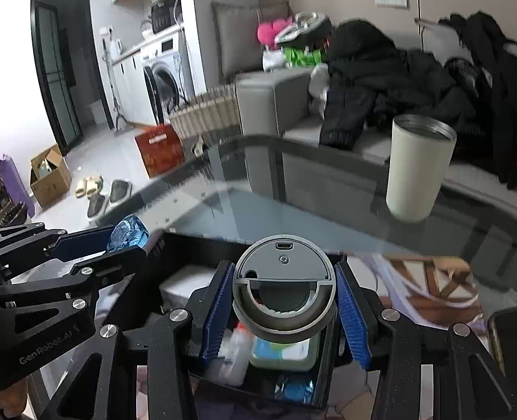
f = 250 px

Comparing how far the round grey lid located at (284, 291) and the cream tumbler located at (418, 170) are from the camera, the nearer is the round grey lid.
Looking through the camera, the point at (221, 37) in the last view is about 45.1 inches away.
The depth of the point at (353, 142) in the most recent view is 25.6 inches.
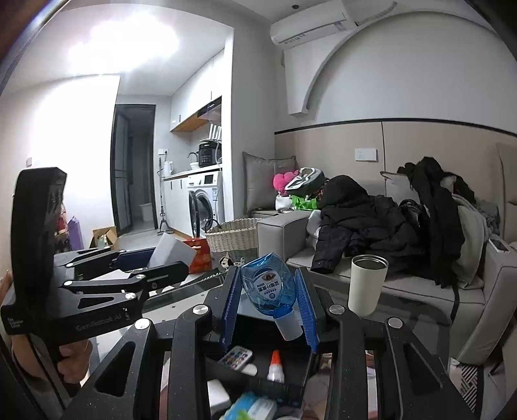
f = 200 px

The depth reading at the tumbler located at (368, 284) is 14.2 inches.
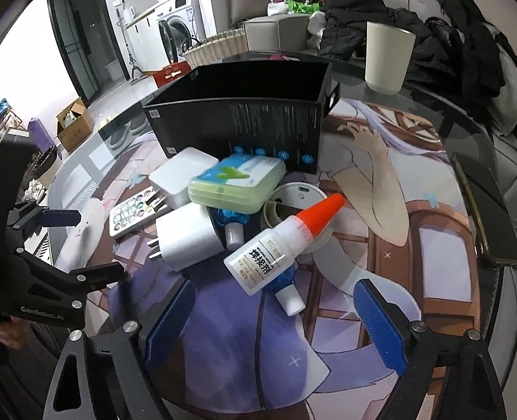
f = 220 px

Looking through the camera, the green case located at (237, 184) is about 5.3 inches away.
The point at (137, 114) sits 15.2 inches from the camera.
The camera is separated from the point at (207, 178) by 5.6 inches.
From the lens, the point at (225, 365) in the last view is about 4.5 inches away.
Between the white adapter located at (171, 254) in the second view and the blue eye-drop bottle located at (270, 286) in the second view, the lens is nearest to the blue eye-drop bottle.
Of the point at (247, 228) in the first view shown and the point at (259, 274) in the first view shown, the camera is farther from the point at (247, 228) in the first view shown.
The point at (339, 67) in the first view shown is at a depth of 32.4 inches.
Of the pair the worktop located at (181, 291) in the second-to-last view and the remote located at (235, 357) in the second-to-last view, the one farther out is the worktop.
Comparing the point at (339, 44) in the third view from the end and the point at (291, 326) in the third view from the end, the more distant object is the point at (339, 44) in the third view from the end.
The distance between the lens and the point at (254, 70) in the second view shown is 58.8 inches.
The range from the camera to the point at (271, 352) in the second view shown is 12.0 inches.
